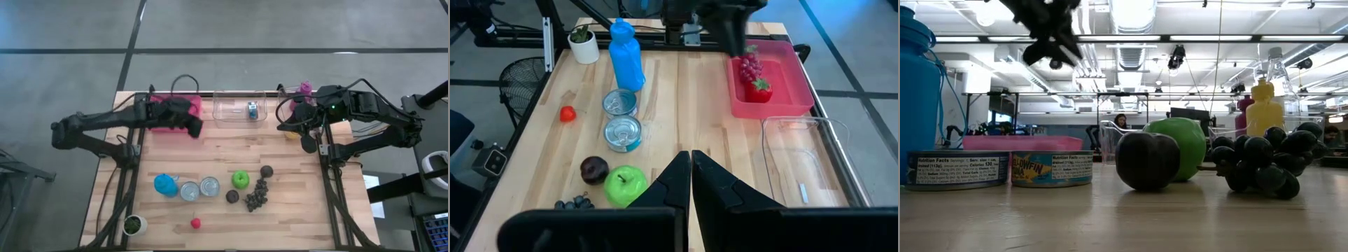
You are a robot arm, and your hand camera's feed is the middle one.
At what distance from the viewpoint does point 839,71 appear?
1.96m

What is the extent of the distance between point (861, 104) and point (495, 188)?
7.340 ft

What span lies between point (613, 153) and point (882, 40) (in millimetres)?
2923

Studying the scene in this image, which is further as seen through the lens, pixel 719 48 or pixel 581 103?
pixel 719 48

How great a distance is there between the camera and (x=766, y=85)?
565mm

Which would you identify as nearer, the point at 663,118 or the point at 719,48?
the point at 663,118

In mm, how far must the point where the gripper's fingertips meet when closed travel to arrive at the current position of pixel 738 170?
417

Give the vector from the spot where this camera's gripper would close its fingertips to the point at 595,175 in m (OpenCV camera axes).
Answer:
(-0.160, 0.080, 0.329)

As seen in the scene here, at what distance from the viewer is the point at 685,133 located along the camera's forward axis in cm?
55.1

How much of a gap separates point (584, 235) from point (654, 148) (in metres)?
0.49

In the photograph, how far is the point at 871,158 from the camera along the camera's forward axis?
1.46 meters

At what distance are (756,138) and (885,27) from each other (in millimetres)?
2897

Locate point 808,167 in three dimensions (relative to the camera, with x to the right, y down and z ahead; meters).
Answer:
(0.300, 0.097, 0.501)

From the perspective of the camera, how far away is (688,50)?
73.3cm

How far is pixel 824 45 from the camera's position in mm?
2180

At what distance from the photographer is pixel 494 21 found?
2.408 ft

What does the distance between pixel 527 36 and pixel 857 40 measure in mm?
2783

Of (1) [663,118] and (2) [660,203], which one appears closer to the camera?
(2) [660,203]

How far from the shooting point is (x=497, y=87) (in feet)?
5.89

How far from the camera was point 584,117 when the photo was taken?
575 mm

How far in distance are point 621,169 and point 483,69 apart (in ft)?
7.18

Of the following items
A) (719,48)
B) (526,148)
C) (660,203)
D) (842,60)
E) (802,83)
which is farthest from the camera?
(842,60)

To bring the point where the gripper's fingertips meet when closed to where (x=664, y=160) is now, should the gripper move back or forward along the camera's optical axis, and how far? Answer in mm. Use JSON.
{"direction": "forward", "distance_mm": 399}

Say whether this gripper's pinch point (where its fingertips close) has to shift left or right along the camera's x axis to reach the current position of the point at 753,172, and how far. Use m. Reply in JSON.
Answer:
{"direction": "right", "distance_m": 0.165}

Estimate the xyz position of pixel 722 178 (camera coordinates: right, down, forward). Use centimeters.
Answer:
(1.7, 1.8, 7.7)

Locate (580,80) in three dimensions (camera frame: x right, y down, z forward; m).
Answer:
(-0.265, -0.124, 0.653)

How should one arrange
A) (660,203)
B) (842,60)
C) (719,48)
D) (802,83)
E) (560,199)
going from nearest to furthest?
(660,203)
(560,199)
(802,83)
(719,48)
(842,60)
